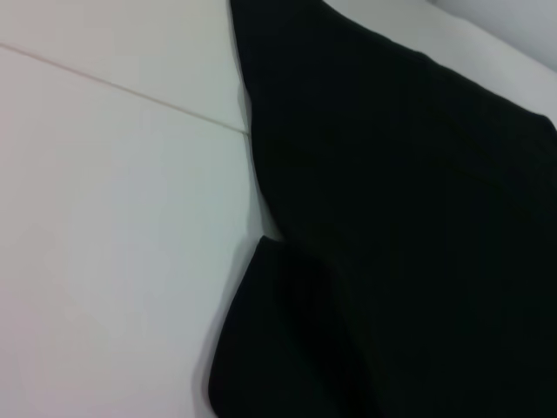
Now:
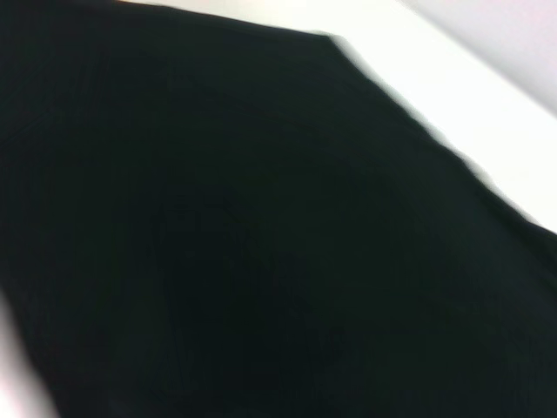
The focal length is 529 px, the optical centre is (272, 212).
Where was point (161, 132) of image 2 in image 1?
[419, 149]
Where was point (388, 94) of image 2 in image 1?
out of view
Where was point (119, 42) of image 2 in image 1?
[391, 71]
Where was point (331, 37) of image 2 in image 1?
[550, 120]
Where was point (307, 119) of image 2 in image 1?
[528, 181]
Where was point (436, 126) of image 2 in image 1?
out of view
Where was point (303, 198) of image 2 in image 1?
[523, 242]
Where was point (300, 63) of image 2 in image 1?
[523, 133]
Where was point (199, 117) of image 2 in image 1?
[446, 148]
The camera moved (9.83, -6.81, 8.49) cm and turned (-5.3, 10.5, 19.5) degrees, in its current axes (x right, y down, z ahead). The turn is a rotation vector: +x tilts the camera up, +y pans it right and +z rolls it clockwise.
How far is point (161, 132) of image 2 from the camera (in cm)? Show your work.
Same point in image 1: (419, 149)
Lens distortion: small
Without the rotation = (419, 149) rotated by (5.3, -10.5, -19.5) degrees = (285, 73)
Shift in x = 285 - 161 = 124 px
Pixels from centre = 285 - 272 = 13 px
Depth = (focal length × move right - pixels from centre × move ahead) / shift = (529 × 9.83 - 13 × 8.49) / 124 = (5200.07 - 110.37) / 124 = 5089.7 / 124 = 41.0 cm
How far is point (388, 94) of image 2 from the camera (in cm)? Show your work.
Same point in image 1: out of view, so can't triangulate
Estimated depth ≈ 66.3 cm
